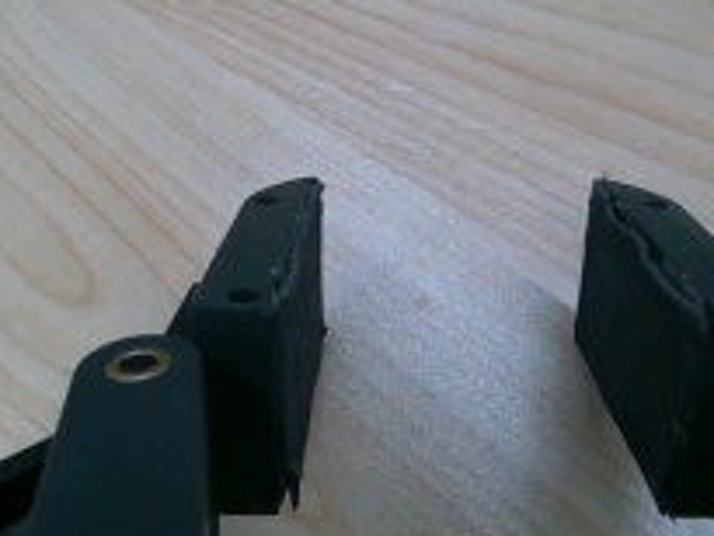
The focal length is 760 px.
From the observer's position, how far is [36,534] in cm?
5.3

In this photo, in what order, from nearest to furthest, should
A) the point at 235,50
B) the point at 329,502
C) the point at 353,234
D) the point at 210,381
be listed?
the point at 210,381 → the point at 329,502 → the point at 353,234 → the point at 235,50

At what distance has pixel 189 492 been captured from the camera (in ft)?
0.183

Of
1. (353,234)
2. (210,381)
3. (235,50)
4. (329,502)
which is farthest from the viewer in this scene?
(235,50)

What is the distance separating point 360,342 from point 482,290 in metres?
0.020

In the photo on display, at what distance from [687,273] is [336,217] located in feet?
0.203

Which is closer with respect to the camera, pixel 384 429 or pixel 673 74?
pixel 384 429

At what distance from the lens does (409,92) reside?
0.442 ft

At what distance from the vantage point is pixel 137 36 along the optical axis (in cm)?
14.5

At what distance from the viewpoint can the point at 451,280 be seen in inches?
4.51

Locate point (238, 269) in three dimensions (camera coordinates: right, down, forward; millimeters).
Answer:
(-12, 0, 76)

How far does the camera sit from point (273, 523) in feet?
0.320

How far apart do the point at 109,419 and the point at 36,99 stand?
0.094 metres

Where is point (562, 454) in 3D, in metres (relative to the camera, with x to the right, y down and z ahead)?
(0.027, 0.024, 0.100)

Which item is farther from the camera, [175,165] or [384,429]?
[175,165]

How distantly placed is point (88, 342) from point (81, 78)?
55 millimetres

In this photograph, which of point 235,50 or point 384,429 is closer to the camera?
point 384,429

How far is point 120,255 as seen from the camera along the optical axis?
0.391ft

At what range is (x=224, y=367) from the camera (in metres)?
0.072

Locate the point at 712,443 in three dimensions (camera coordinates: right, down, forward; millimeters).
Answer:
(33, 16, 70)

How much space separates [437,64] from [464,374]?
62 millimetres

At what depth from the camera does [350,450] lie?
0.102 metres
